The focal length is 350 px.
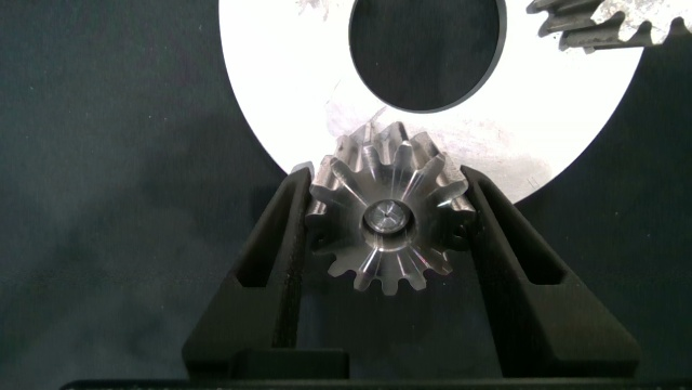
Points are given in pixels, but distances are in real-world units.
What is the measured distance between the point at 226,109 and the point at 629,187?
0.15 m

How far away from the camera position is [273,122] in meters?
0.13

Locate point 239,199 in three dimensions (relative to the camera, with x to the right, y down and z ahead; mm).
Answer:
(-46, 2, 144)

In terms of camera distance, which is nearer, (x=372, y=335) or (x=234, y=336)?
(x=234, y=336)

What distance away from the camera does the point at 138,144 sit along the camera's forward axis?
0.14 metres

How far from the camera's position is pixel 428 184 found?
96 mm

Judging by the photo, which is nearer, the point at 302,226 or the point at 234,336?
the point at 234,336

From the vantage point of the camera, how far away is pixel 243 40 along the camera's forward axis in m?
0.12

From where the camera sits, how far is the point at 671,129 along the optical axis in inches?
4.82

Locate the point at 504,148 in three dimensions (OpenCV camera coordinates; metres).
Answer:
(0.054, -0.016, 0.124)

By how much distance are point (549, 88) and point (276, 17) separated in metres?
0.09

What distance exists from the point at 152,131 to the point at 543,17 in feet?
0.47

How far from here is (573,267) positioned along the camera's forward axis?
14.3 cm

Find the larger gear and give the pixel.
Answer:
(390, 221)

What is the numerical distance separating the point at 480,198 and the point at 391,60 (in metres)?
0.06

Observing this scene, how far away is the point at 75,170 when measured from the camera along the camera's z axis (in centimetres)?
14.6

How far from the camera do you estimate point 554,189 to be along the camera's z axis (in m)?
0.13

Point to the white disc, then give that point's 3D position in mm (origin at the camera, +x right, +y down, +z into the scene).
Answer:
(280, 98), at (-25, -35, 124)

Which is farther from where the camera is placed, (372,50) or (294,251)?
(372,50)
